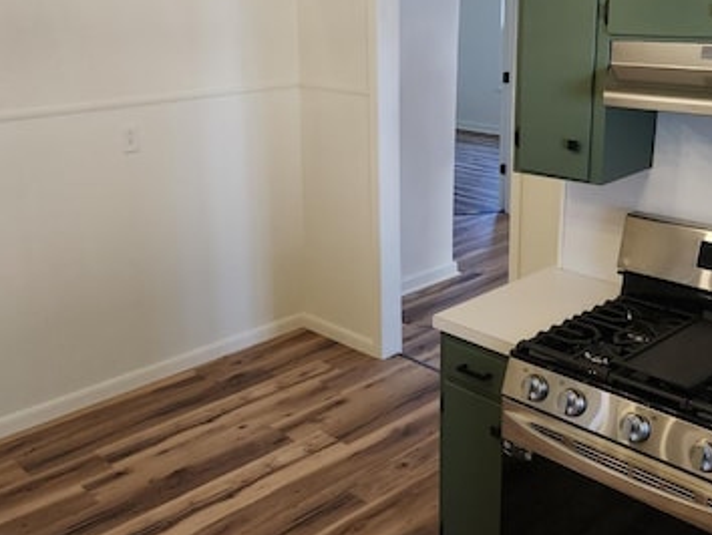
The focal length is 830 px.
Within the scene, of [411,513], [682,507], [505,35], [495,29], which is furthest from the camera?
[495,29]

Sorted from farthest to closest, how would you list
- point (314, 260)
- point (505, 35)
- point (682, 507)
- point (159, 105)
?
1. point (505, 35)
2. point (314, 260)
3. point (159, 105)
4. point (682, 507)

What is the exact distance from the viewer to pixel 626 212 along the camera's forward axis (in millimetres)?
2688

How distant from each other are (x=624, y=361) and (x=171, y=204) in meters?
2.59

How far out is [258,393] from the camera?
13.6 ft

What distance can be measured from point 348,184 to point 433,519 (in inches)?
71.3

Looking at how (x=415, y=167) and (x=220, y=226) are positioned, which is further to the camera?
(x=415, y=167)

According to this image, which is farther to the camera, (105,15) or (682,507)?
(105,15)

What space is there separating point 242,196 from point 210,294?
0.55 m

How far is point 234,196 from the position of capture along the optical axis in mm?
4335

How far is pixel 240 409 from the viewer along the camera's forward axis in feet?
13.1

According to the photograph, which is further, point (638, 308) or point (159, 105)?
point (159, 105)

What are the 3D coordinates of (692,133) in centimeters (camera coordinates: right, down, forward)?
(102, -41, 246)

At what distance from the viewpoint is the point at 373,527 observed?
3159 mm

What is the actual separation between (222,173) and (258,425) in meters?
1.29

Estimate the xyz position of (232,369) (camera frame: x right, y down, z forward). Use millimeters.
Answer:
(-647, 525, 4395)

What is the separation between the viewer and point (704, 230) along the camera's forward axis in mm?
2452

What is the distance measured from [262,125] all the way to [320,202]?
0.53 meters

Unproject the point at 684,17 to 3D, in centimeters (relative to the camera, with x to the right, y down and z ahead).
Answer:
(88, -67, 215)

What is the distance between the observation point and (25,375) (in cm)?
381

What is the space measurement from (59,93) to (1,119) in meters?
0.28

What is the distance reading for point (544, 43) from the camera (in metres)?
2.46

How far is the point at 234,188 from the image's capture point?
170 inches
